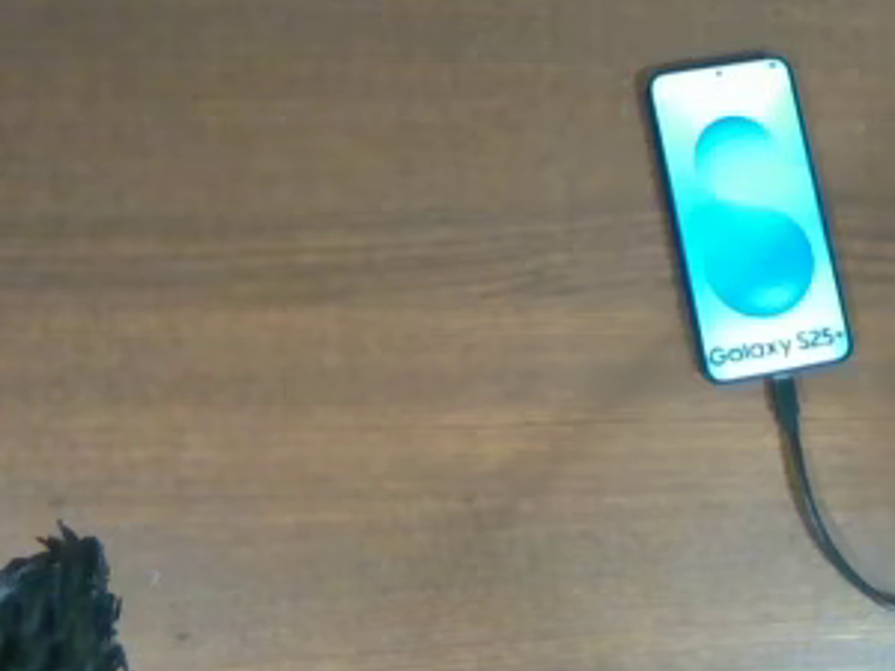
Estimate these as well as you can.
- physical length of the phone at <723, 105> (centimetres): 16.1
